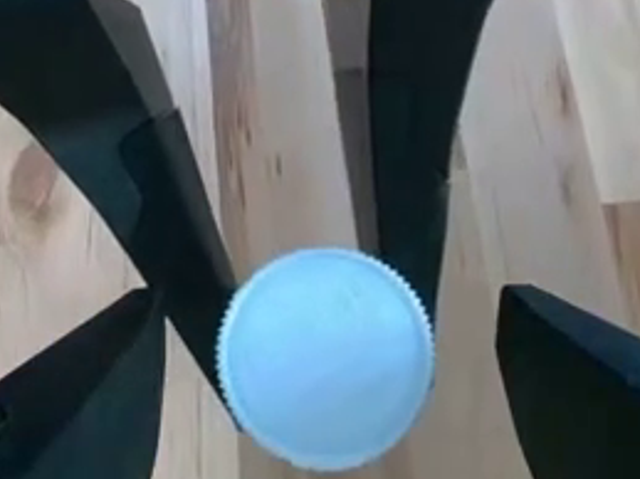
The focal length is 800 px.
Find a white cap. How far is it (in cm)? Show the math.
Pixel: (324, 359)
Edges: (324, 250), (324, 470)
Span in pixels = 470 - 250 = 220 px
Actual span ~ 2.6 cm
Depth = focal length * actual span / span in pixels = 800 * 2.6 / 220 = 9.5 cm
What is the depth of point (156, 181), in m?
0.113
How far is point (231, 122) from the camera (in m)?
0.289
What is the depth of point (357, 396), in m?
0.096
